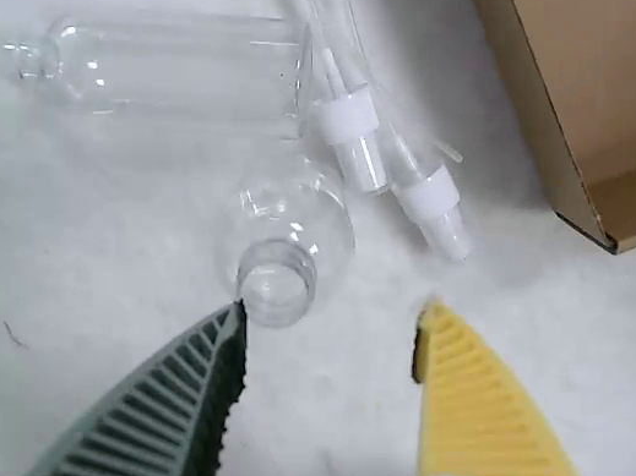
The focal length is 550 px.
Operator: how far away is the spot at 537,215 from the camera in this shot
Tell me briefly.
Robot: From the lens, the spot at 537,215 is about 0.250 m away.
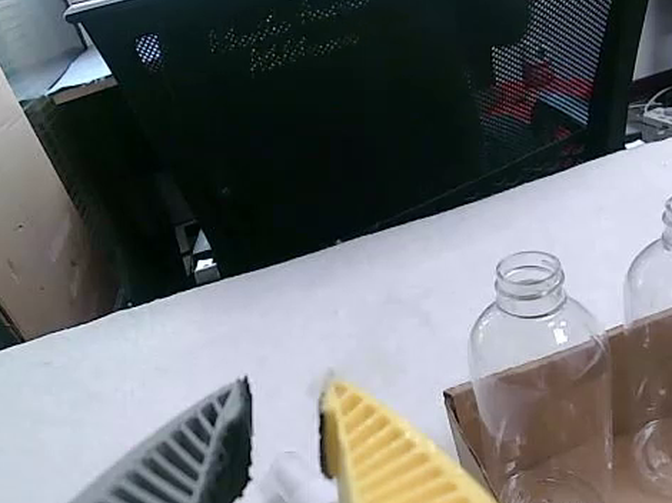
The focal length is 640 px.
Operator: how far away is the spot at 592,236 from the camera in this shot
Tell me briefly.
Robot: From the lens, the spot at 592,236 is about 0.399 m away.
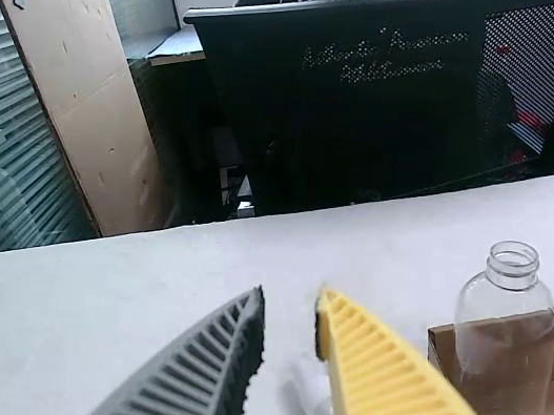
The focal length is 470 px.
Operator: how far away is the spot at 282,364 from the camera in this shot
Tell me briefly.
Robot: From the lens, the spot at 282,364 is about 0.307 m away.
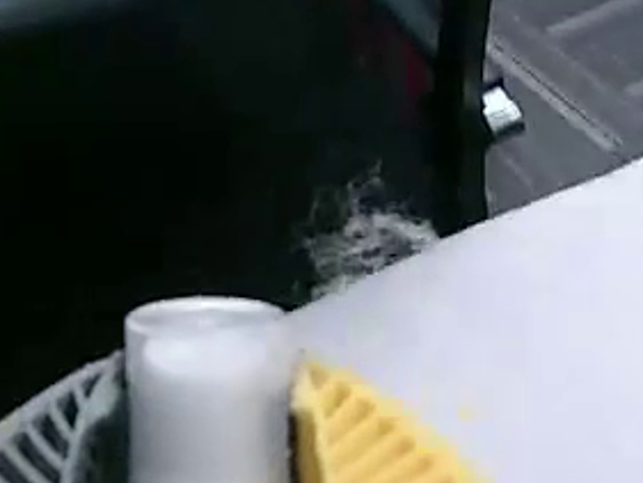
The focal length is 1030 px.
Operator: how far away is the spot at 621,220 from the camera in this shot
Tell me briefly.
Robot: From the lens, the spot at 621,220 is about 0.543 m away.
